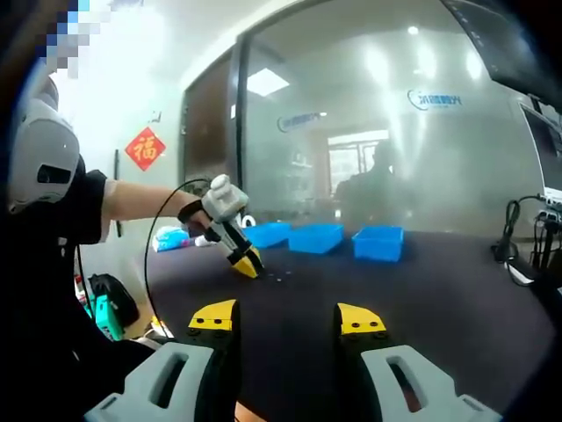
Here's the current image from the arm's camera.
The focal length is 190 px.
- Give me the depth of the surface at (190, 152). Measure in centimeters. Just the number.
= 154.5
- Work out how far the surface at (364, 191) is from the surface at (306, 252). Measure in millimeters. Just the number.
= 380
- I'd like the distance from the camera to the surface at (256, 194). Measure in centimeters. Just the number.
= 103.2
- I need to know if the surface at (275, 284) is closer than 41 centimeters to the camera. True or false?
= True
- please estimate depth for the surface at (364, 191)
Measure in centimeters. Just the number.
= 69.6
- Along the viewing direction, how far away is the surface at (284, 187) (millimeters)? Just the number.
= 916
